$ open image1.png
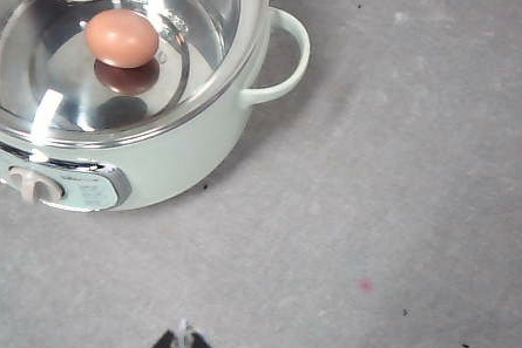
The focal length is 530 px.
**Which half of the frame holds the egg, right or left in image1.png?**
left

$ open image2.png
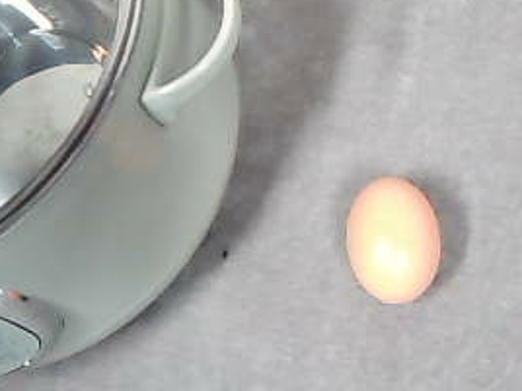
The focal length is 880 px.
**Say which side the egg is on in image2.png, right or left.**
right

